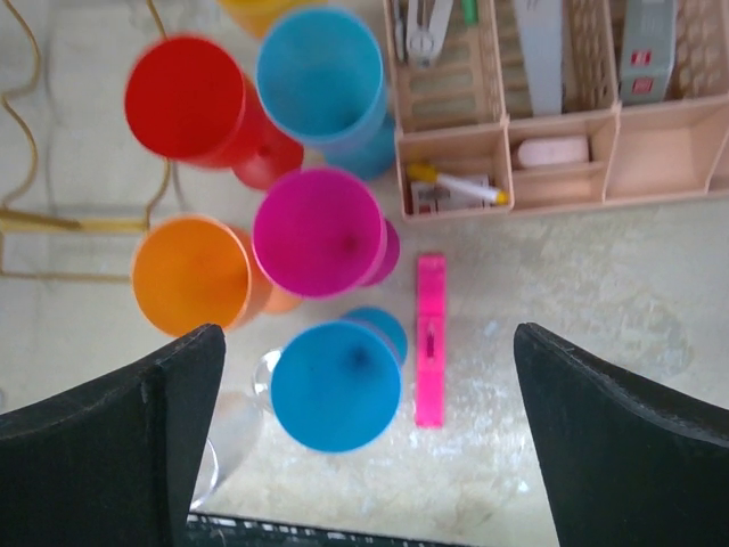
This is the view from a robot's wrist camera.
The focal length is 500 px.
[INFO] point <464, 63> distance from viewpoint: 17.8 in.
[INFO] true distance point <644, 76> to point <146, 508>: 15.8 in.
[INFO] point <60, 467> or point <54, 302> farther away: Point <54, 302>.
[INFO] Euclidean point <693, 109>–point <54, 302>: 23.9 in.
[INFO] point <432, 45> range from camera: 17.2 in.
